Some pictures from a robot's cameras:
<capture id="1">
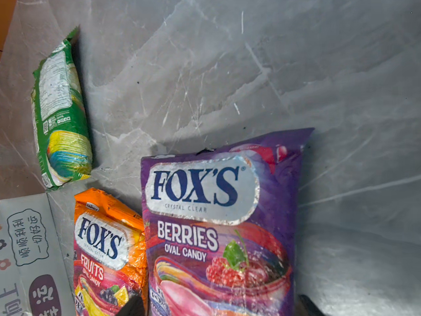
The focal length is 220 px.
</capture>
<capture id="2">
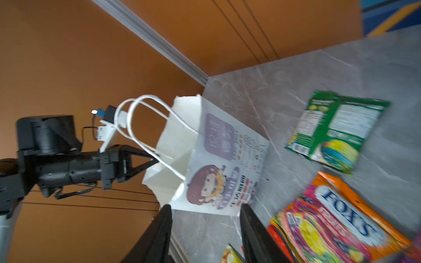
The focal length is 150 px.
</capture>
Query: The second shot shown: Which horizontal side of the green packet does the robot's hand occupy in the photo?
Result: left
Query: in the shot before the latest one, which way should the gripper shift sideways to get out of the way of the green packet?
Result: right
